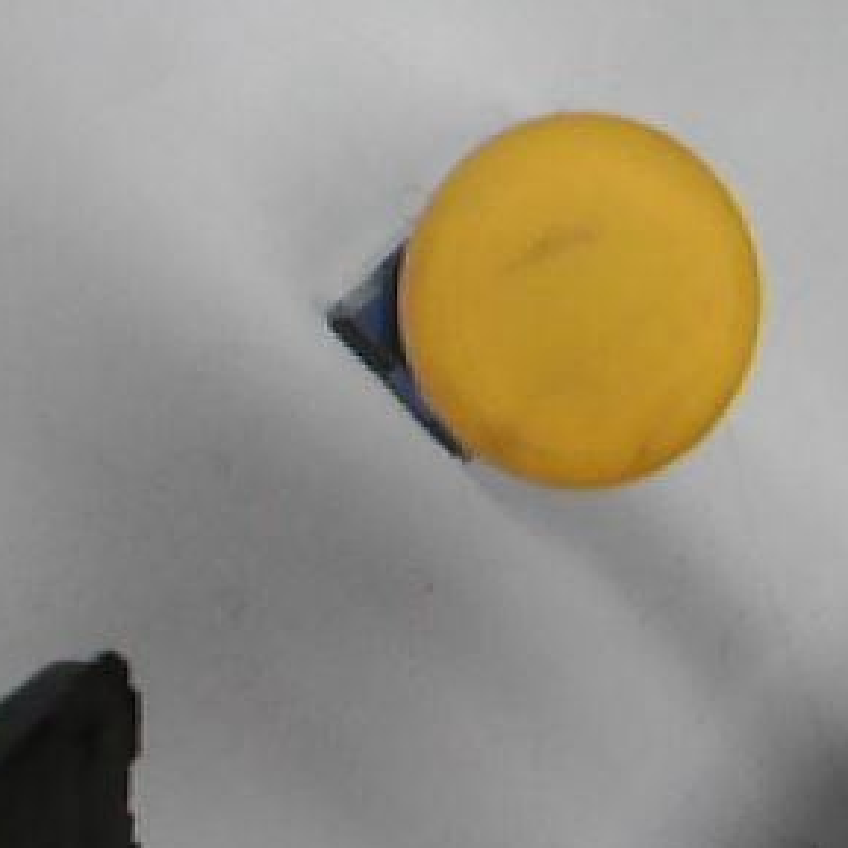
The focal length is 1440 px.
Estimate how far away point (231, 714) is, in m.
0.218
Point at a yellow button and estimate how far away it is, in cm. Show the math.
Pixel: (581, 290)
Edge pixels: (580, 116), (580, 484)
Span in the image = 484 - 116 = 368 px
True span ≈ 3.8 cm
Distance = focal length * true span / span in the image = 1440 * 3.8 / 368 = 14.9 cm
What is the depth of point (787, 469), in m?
0.235
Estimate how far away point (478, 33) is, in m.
0.220
